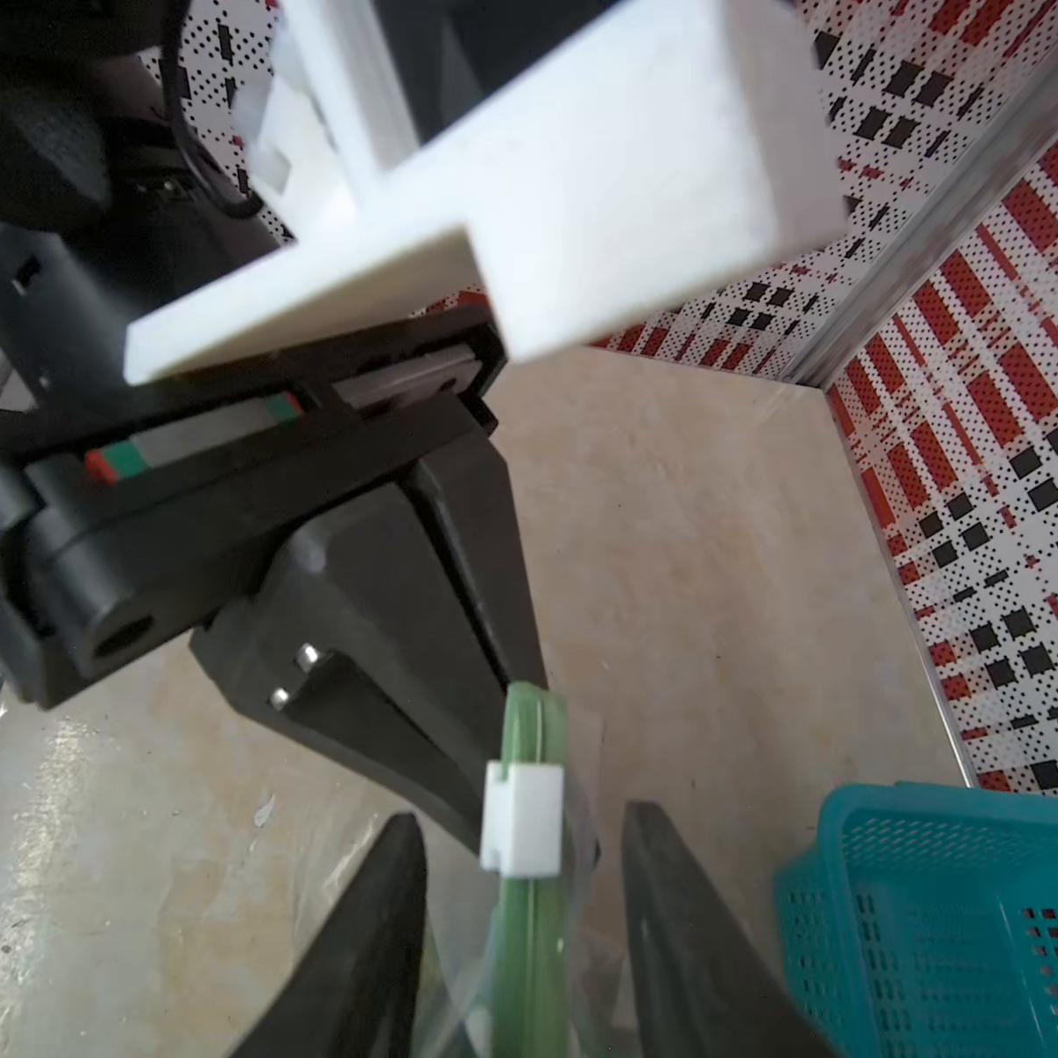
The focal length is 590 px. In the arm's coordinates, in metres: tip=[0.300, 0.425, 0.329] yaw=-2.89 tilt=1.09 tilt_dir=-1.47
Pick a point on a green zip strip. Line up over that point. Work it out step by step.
Green zip strip: pixel (527, 989)
Where the gripper would land: (522, 858)
Offset right in the image ≈ 0.000 m
Offset up in the image ≈ -0.016 m
Image right, in the arm's axes = (cos(yaw), sin(yaw)) = (cos(-2.89), sin(-2.89)) = (-0.969, -0.249)
Image up, in the arm's axes = (-sin(yaw), cos(yaw)) = (0.249, -0.969)
Move = offset right × image right + offset up × image up = 0.000 × (-0.969, -0.249) + (-0.016) × (0.249, -0.969) = (-0.004, 0.016) m
Target = tip + move = (0.300, 0.425) + (-0.004, 0.016) = (0.296, 0.441) m
Length of the move = √((-0.004)² + 0.016²) = 0.016 m
Lined up before the move (within 0.02 m)? 0.016 < 0.02, so yes
